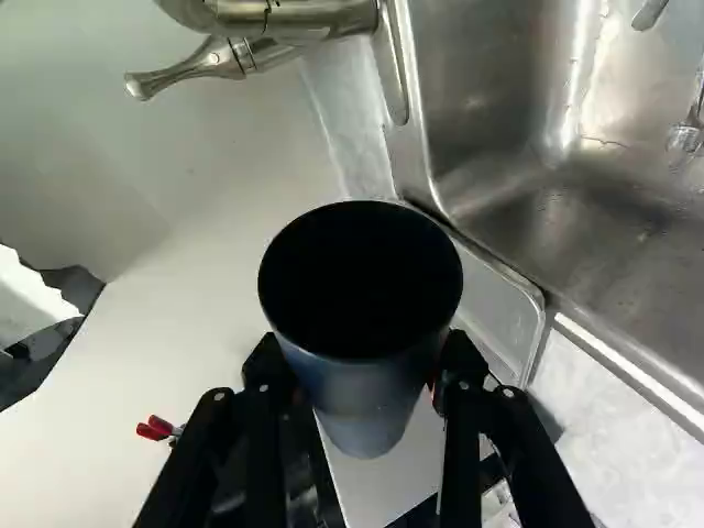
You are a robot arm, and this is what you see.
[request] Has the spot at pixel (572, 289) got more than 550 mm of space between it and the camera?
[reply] No
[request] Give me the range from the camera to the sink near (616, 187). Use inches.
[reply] About 12.4 in
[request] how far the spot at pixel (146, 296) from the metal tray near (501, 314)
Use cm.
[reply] About 59.4 cm
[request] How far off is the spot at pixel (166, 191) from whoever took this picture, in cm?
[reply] About 39.7 cm
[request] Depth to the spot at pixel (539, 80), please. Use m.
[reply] About 0.331 m
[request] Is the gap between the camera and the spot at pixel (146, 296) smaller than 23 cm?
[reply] No
